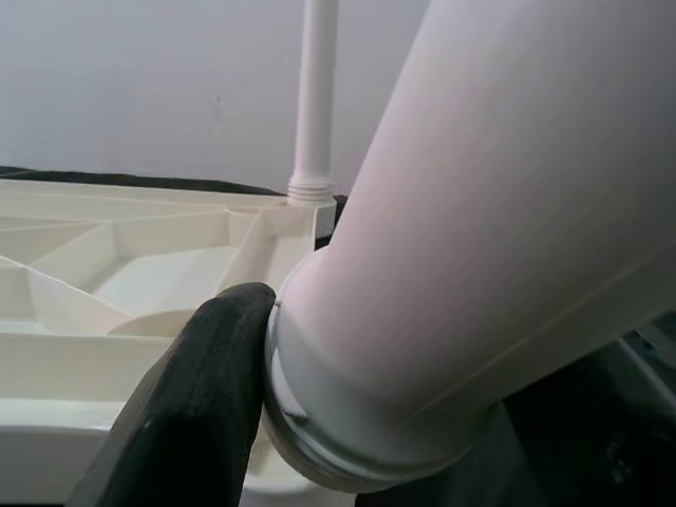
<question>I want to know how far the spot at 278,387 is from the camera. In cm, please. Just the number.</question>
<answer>7.2</answer>
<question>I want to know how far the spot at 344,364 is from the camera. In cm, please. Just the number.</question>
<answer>6.2</answer>
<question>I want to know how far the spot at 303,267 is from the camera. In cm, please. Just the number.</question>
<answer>7.5</answer>
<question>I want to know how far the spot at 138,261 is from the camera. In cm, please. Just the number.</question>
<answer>36.9</answer>
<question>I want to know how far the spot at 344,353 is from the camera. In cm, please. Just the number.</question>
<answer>6.1</answer>
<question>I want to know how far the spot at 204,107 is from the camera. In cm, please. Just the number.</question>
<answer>63.5</answer>
